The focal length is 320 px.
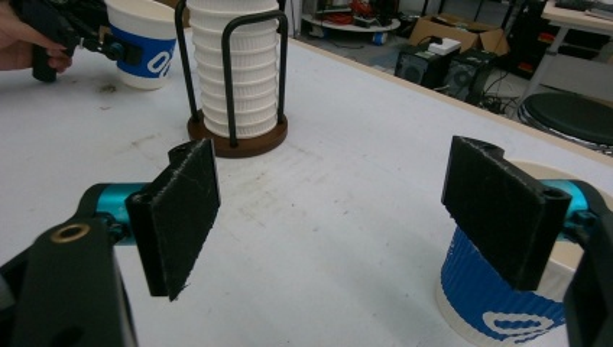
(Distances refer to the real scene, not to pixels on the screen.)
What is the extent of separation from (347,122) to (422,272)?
8.27 inches

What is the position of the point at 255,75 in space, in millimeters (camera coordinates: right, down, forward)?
(-46, -87, 282)

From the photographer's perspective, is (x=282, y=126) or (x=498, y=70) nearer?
(x=282, y=126)

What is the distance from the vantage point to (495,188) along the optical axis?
84mm

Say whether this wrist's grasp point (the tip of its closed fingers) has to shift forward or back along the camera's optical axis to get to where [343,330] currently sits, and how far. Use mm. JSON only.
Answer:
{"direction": "forward", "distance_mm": 74}

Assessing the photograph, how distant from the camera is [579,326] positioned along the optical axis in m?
0.063

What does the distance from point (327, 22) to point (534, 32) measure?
5.144 feet

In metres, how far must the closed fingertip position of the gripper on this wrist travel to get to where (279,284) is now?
0.119

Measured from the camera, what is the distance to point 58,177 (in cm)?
27.2

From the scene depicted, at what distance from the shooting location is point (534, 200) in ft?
0.232

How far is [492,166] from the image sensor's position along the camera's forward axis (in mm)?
86

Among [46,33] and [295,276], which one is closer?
[295,276]

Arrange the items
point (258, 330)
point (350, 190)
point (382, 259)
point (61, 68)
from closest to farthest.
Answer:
point (258, 330) → point (382, 259) → point (350, 190) → point (61, 68)

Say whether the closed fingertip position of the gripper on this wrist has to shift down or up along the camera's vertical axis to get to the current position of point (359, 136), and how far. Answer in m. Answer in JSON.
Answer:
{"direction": "up", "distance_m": 0.048}

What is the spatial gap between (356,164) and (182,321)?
0.205 m

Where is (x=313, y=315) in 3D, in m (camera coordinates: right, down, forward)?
(0.004, 0.088, 0.192)

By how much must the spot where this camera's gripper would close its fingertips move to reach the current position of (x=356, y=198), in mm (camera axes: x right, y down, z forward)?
(35, 16, 164)

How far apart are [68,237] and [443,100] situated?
1.560 ft

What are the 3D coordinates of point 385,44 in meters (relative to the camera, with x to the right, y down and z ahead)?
(0.716, -1.173, 2.852)

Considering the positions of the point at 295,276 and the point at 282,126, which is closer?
the point at 295,276

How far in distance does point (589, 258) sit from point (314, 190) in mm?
223

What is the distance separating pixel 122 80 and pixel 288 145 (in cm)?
23.8

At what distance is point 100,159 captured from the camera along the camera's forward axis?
294mm

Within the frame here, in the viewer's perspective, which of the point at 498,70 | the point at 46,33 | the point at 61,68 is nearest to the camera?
the point at 46,33

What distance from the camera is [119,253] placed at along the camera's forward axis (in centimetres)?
21.6

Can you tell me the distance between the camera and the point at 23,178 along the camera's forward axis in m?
0.267

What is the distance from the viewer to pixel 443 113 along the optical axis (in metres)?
0.419
